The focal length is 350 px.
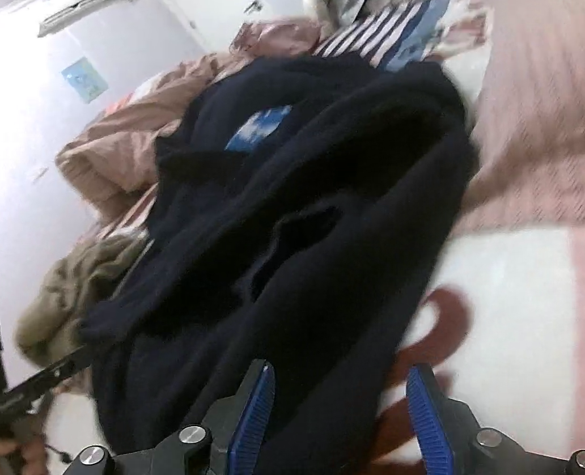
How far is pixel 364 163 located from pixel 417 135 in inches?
1.61

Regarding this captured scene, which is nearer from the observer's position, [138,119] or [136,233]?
[136,233]

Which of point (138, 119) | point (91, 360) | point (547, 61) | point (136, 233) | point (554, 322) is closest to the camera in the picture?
point (554, 322)

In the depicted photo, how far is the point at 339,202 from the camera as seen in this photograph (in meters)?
0.207

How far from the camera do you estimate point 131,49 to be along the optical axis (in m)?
2.733

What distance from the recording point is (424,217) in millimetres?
178

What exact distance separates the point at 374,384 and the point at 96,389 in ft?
1.060

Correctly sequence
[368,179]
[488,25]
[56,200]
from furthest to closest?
1. [56,200]
2. [488,25]
3. [368,179]

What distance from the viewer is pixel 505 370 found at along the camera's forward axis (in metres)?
0.111

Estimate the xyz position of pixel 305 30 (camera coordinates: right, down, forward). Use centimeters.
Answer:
(2.1, -72.8, 106.6)

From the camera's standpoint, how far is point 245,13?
9.555 ft

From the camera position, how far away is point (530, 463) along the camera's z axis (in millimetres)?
51

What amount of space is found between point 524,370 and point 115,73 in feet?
11.167

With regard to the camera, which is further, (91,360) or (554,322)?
(91,360)

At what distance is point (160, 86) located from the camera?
1182 mm

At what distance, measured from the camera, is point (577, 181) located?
0.128 meters

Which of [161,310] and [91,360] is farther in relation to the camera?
[91,360]

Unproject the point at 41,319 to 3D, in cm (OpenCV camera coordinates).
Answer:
(-36.3, 10.0, 39.3)

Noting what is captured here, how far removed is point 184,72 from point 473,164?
141.2 centimetres

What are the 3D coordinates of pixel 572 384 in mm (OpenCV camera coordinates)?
(101, 51, 88)

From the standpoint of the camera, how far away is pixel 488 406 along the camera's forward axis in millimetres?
107

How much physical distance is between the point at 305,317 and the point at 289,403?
1.73 inches

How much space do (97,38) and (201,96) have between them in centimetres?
308.8
